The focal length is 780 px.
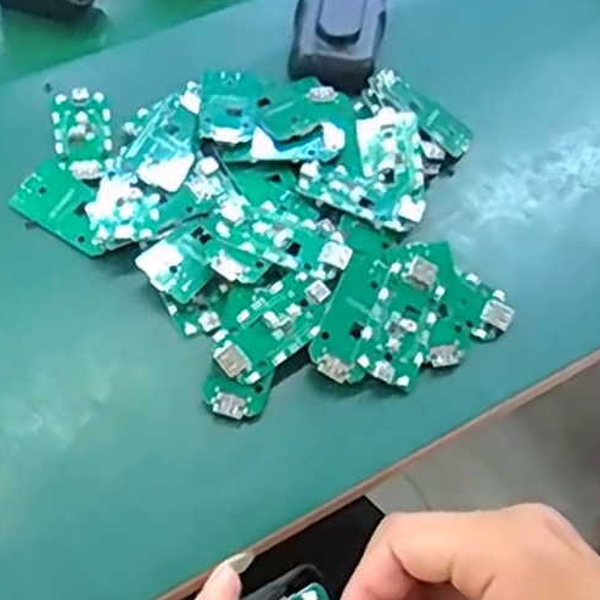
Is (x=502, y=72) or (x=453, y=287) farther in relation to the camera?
(x=502, y=72)

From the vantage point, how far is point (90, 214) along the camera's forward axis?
0.393m

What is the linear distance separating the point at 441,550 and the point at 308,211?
0.682ft

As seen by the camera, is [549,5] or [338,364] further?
[549,5]

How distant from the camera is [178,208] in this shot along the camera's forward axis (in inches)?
15.64

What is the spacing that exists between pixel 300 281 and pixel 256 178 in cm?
6.8

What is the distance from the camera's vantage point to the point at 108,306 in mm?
375

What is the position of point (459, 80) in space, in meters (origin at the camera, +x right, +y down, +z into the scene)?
(0.105, -0.145, 0.540)

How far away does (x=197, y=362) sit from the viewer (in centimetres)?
36.7

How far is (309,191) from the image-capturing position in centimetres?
40.7

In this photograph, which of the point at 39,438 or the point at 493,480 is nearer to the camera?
the point at 39,438

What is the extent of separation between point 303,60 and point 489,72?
0.141 m

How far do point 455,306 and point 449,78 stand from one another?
211 millimetres

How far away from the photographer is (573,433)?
3.802 ft

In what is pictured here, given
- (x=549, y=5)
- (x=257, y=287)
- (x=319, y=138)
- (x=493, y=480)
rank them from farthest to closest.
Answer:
(x=493, y=480) > (x=549, y=5) > (x=319, y=138) > (x=257, y=287)

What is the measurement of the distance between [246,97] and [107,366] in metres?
0.176

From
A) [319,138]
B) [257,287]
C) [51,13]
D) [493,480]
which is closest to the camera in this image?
[257,287]

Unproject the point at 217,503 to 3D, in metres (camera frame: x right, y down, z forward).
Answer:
(-0.037, 0.092, 0.345)

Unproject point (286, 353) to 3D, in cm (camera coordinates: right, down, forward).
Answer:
(-0.6, 2.5, 36.5)

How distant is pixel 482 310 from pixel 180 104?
0.195 m

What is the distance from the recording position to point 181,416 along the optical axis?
1.159ft

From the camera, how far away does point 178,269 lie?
37.6cm

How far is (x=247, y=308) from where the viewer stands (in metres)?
0.370
